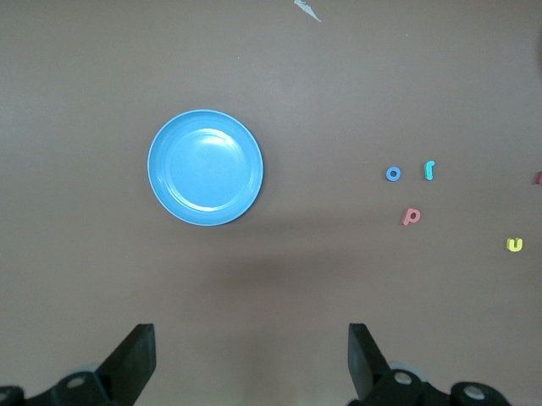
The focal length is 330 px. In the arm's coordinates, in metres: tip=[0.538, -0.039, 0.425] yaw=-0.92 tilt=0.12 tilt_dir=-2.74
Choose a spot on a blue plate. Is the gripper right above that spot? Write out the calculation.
Blue plate: at (206, 164)
Where the gripper would land: (275, 191)
Offset right in the picture ≈ -0.120 m
Offset up in the picture ≈ 0.051 m
Picture right, in the arm's axes = (cos(yaw), sin(yaw)) = (cos(-0.92), sin(-0.92)) = (0.606, -0.796)
Picture up, in the arm's axes = (-sin(yaw), cos(yaw)) = (0.796, 0.606)
Move = offset right · picture right + offset up · picture up = -0.120 · (0.606, -0.796) + 0.051 · (0.796, 0.606) = (-0.032, 0.126) m
New position = tip + move = (0.538, -0.039) + (-0.032, 0.126) = (0.506, 0.087) m
Length of the move = √((-0.032)² + 0.126²) = 0.130 m
Lined up (within 0.02 m)? 0.130 ≥ 0.02, so no
